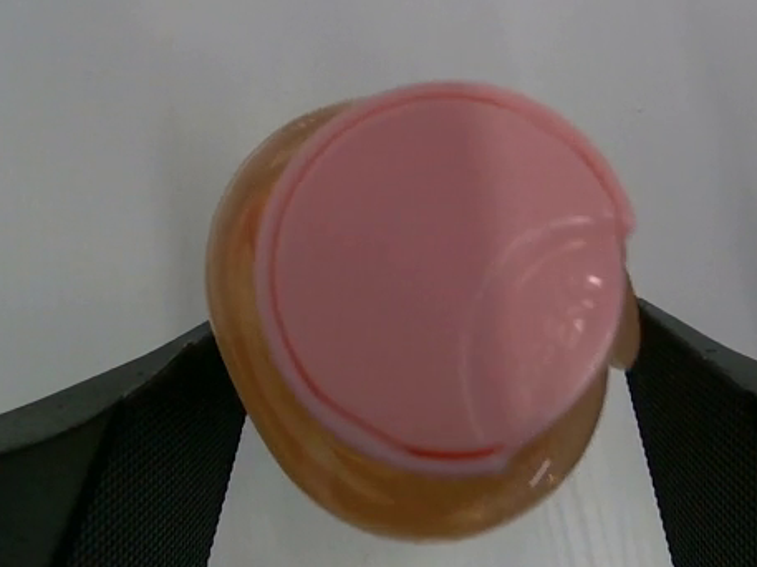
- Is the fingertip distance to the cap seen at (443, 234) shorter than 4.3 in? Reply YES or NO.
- YES
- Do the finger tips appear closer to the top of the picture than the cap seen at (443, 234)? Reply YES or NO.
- NO
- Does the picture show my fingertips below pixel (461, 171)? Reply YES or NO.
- YES
